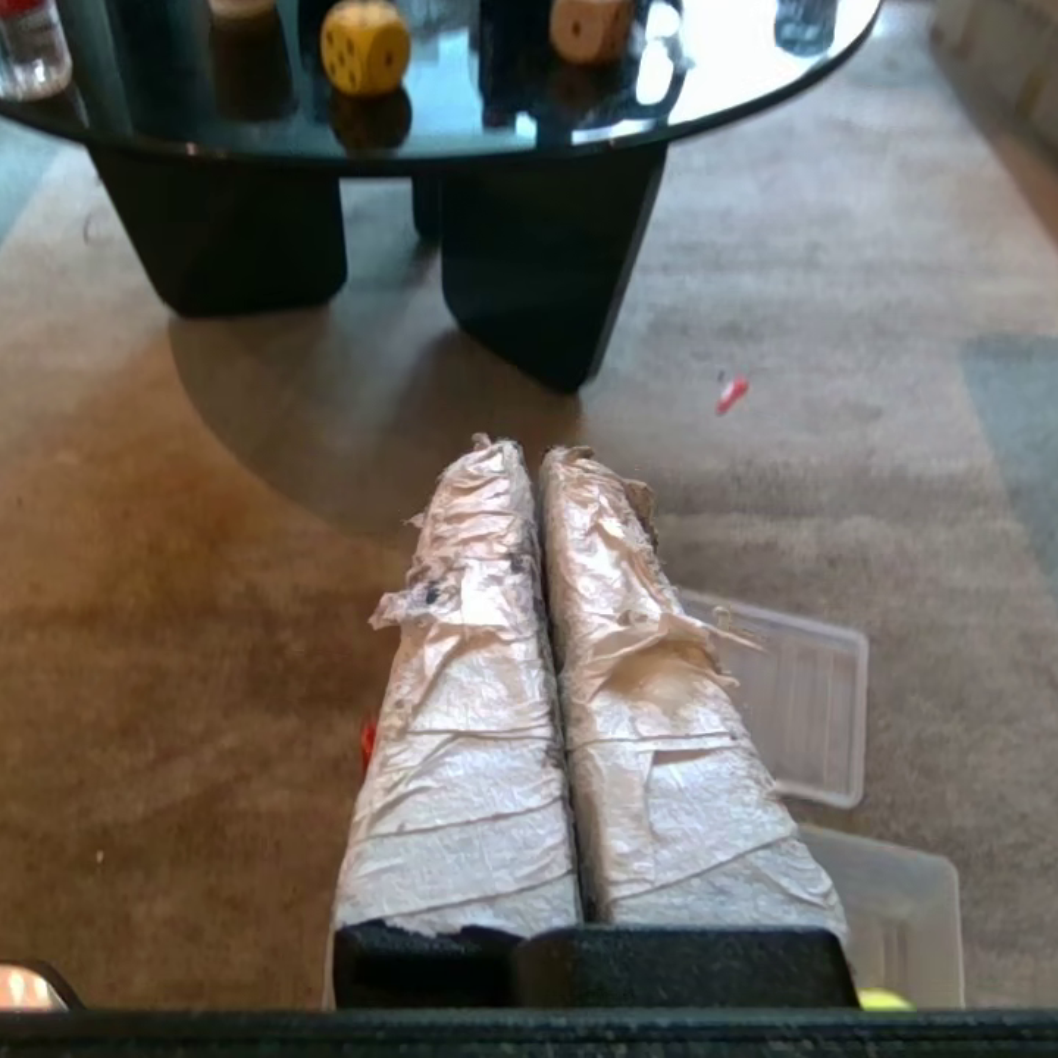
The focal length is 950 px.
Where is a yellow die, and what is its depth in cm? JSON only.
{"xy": [359, 75], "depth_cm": 68.6}
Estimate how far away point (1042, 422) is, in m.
1.100
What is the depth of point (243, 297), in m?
1.206
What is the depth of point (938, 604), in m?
0.928
